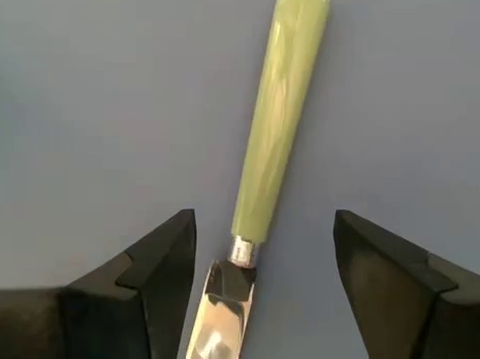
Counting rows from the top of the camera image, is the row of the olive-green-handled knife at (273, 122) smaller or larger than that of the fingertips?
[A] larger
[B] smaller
B

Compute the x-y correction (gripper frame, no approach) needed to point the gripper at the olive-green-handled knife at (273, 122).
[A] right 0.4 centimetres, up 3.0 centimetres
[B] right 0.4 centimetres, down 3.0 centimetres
A

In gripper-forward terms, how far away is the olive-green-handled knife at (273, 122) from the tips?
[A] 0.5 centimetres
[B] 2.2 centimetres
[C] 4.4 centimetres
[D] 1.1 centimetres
B

